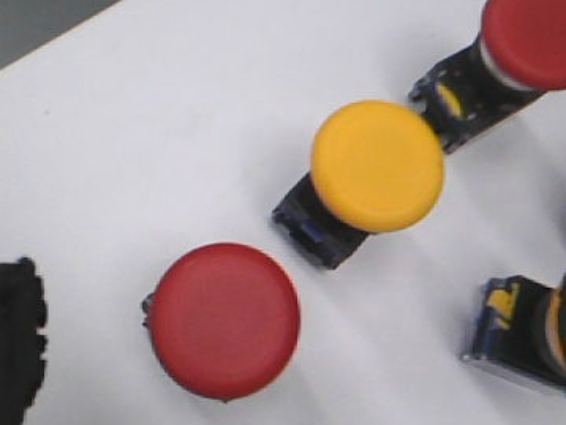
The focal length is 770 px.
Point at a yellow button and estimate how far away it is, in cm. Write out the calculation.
Position in the image: (377, 157)
Edge pixels: (310, 166), (443, 166)
Size in pixels = 443 - 310 = 133 px
Real size ≈ 3.7 cm
Depth = focal length × real size / size in pixels = 770 × 3.7 / 133 = 21.4 cm
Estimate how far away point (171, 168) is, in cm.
28.0
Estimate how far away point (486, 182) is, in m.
0.299
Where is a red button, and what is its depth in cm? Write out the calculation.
Position in the image: (223, 315)
Edge pixels: (182, 384), (267, 256)
Size in pixels = √((267 - 182)² + (384 - 256)²) = 154 px
Real size ≈ 3.7 cm
Depth = focal length × real size / size in pixels = 770 × 3.7 / 154 = 18.5 cm
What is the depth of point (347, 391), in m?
0.266
